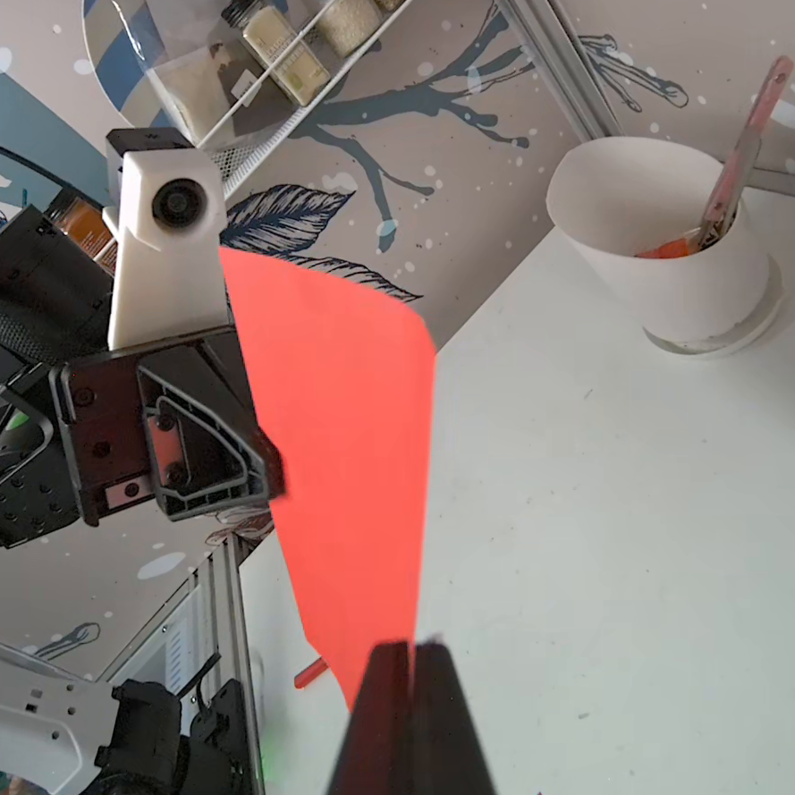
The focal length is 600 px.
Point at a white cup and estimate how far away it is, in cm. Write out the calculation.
Position in the image: (626, 198)
Opposite edges: (593, 141), (757, 336)
Span in pixels = sqrt((757 - 593)^2 + (336 - 141)^2) = 255 px
True span: about 19.8 cm
Distance = focal length * true span / span in pixels = 600 * 19.8 / 255 = 46.6 cm
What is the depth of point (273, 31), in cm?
56.9
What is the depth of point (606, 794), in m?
0.377
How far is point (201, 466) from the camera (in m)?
0.224
